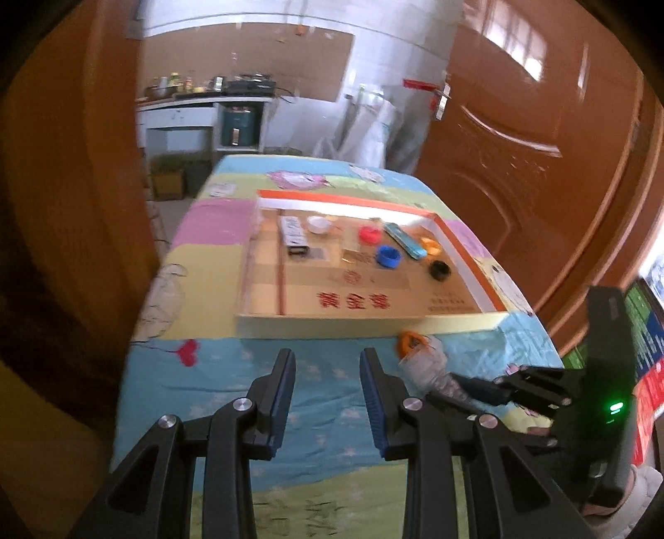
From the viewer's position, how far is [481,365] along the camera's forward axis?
231 mm

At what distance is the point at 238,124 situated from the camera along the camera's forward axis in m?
1.341

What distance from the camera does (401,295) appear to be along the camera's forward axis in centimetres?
28.0

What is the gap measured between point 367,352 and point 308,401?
93 millimetres

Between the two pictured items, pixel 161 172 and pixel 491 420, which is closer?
pixel 491 420

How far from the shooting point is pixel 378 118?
3.886ft

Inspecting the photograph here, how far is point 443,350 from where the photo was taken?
238 mm

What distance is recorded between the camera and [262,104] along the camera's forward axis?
1.245 metres

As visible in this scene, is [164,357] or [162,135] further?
[162,135]

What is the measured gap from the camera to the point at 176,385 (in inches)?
6.30

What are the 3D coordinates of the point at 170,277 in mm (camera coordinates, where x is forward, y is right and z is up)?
(228, -166, 13)

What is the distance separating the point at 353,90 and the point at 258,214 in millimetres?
1985

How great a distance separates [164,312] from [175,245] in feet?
0.349

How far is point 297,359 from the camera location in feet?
0.670

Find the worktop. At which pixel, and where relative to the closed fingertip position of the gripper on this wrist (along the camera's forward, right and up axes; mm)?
[216, 373], offset (47, -88, -31)

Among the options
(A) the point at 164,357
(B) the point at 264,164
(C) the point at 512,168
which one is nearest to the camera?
(A) the point at 164,357

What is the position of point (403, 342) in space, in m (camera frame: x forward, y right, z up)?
(0.224, 0.067, -0.048)

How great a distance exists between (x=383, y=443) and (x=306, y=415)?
11.8 centimetres
